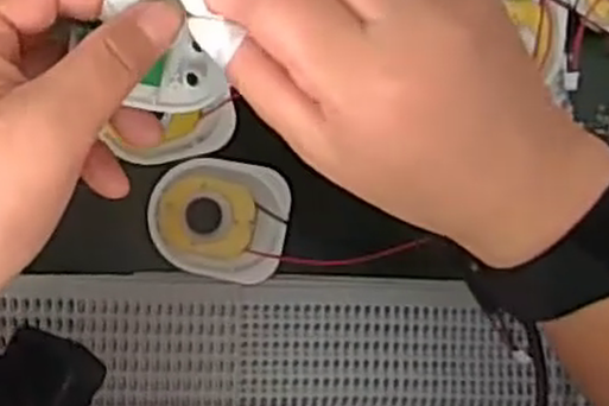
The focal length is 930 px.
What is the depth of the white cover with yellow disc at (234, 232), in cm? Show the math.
Endpoints: (146, 221), (288, 221)
Actual span ≈ 5.9 cm
Span in the image = 288 − 146 = 142 px
Distance from the camera = focal length × actual span ÷ span in the image = 930 × 5.9 ÷ 142 = 38.6 cm
